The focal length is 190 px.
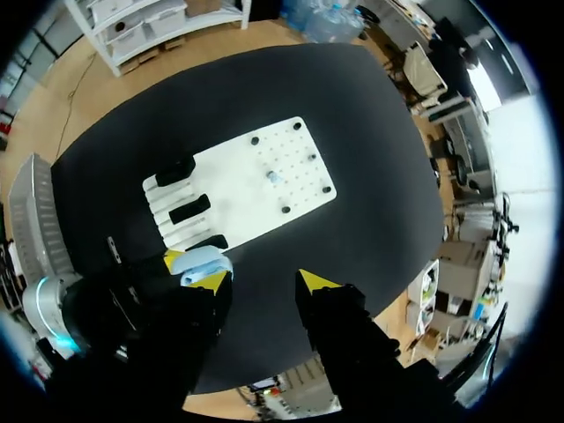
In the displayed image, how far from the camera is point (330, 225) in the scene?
0.318 meters

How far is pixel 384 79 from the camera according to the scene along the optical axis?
0.368m

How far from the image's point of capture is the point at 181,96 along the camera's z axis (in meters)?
0.268

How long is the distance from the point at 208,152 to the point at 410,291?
1.808 meters

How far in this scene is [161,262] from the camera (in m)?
0.146

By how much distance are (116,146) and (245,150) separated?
0.247m

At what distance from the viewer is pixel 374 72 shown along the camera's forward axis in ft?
1.182

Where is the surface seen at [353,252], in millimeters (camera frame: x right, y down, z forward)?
(160, 91, 328)

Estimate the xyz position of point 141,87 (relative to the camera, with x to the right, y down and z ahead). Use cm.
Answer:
(-93.3, -85.3, 89.6)

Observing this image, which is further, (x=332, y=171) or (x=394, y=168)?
(x=394, y=168)

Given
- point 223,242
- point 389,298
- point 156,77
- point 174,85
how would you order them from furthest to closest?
point 156,77, point 389,298, point 174,85, point 223,242

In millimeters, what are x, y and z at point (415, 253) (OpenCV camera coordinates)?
(380, 126, 369)

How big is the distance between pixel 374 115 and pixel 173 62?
1.429m

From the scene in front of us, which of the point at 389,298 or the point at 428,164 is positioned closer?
the point at 389,298

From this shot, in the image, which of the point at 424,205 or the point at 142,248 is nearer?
the point at 142,248

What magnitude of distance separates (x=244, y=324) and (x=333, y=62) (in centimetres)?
59.9

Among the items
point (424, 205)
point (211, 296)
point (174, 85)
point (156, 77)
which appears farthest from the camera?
point (156, 77)

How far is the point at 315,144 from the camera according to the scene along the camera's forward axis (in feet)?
1.011

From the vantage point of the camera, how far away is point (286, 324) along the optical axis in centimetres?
30.1

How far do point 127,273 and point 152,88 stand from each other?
33.2cm

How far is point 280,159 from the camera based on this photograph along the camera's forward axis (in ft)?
0.969

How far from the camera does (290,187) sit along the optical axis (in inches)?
11.72

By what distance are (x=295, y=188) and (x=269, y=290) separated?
178 millimetres
